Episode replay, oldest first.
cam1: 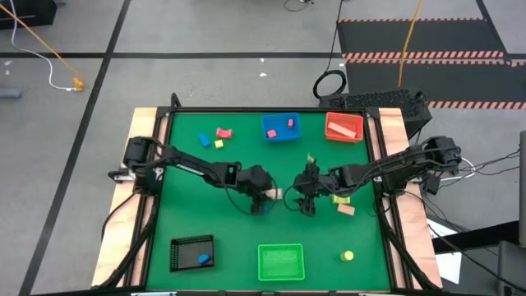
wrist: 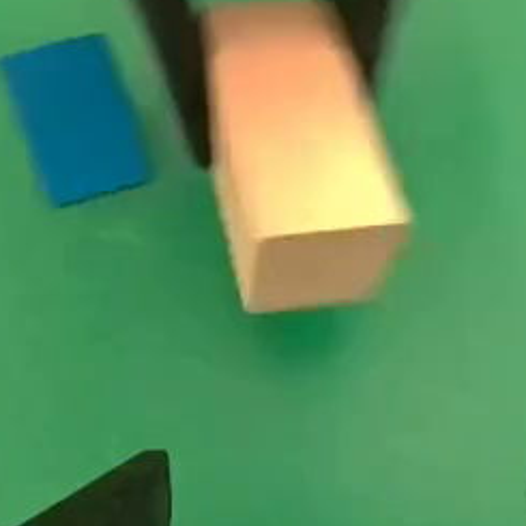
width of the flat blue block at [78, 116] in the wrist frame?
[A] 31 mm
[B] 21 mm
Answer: [A] 31 mm
